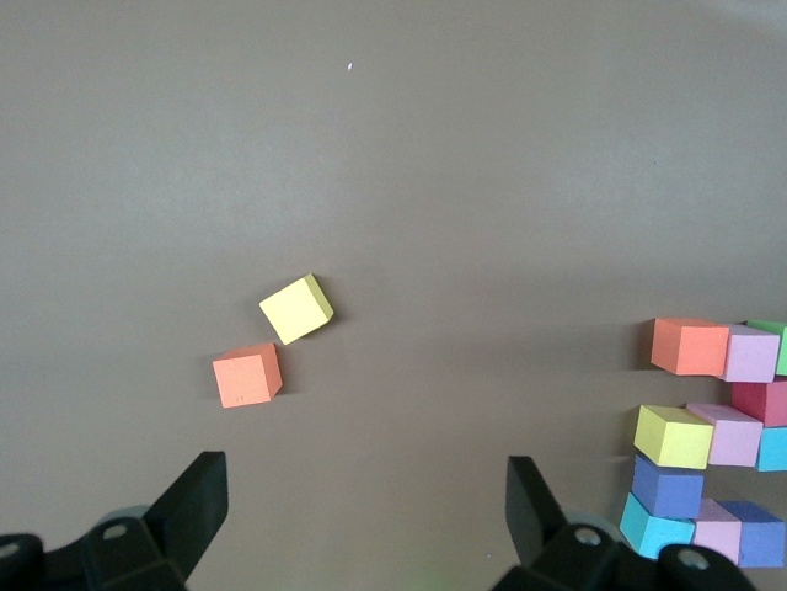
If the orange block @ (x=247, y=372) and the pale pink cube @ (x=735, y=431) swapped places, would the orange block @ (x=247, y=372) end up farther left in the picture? No
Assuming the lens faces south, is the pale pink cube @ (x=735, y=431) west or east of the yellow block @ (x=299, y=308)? West
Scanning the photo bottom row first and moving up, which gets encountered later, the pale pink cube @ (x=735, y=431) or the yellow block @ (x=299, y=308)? The yellow block
